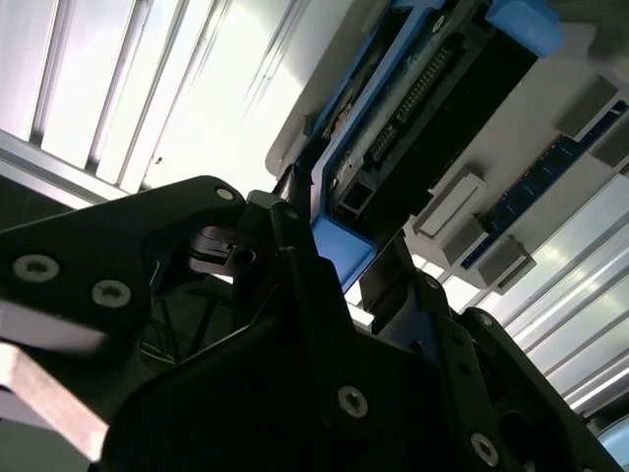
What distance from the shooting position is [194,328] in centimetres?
141.2

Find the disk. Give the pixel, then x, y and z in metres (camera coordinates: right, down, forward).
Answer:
[413, 107], at (0.027, -0.034, 0.104)

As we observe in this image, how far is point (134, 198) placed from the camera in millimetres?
88

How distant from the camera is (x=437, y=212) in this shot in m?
0.274

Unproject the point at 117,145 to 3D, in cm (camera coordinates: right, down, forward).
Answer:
(-13.9, -6.3, 27.5)

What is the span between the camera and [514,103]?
24.3 cm

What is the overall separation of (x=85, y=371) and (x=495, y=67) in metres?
0.107

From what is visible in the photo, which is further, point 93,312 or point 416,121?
point 416,121

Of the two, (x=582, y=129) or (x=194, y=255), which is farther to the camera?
(x=582, y=129)

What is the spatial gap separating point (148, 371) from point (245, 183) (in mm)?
229

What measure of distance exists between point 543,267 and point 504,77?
0.881 ft

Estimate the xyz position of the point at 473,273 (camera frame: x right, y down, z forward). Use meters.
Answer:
(0.128, 0.032, 0.309)

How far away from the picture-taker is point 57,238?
69mm

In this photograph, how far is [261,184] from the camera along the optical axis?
0.286 m

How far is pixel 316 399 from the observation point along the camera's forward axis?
0.062 metres

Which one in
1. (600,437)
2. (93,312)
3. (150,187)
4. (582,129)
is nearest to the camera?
(93,312)

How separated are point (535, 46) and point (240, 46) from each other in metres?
0.193

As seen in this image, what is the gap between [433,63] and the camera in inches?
3.96
